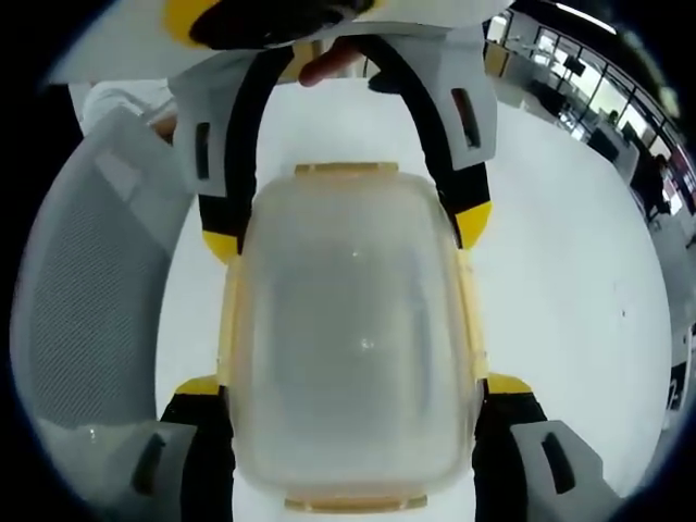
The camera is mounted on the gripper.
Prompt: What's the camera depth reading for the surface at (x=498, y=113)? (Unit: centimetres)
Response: 31.9 cm

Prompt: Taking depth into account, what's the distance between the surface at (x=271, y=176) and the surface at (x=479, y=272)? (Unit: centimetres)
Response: 22.7 cm

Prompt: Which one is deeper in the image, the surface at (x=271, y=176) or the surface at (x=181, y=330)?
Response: the surface at (x=271, y=176)

